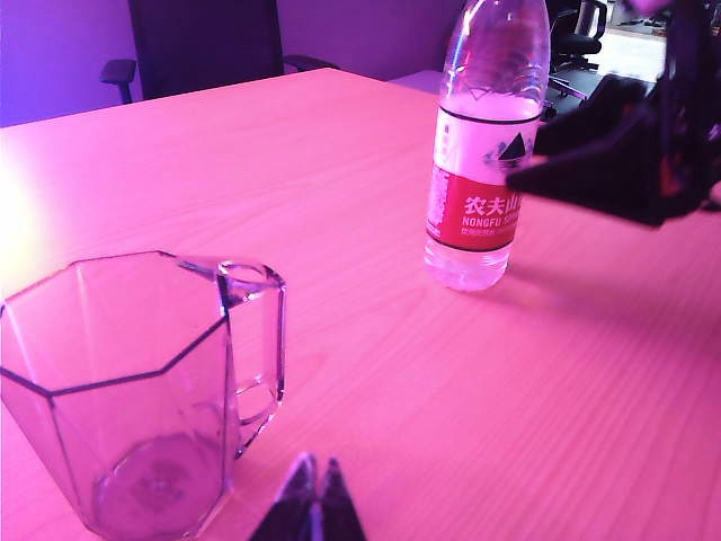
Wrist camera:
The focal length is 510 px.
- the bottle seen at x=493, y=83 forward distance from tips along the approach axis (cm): 23.8
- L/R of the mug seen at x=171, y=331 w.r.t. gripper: left
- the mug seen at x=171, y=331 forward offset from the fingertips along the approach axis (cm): 12.3
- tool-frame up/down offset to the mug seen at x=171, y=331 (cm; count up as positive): -5.6
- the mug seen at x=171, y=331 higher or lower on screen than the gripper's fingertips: higher
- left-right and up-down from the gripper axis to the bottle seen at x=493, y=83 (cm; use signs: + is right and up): (7.6, 3.2)
